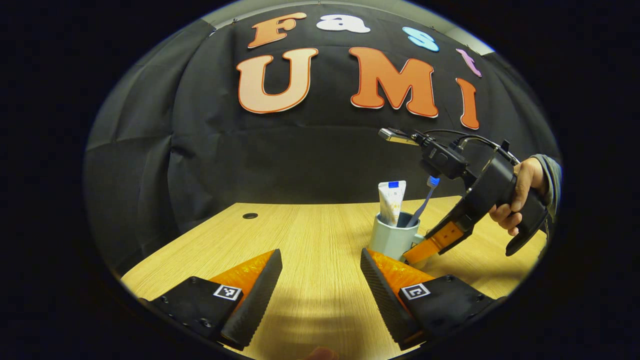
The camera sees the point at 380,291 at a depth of 8 cm.
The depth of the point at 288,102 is 46 cm.
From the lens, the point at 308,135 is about 50 cm away.
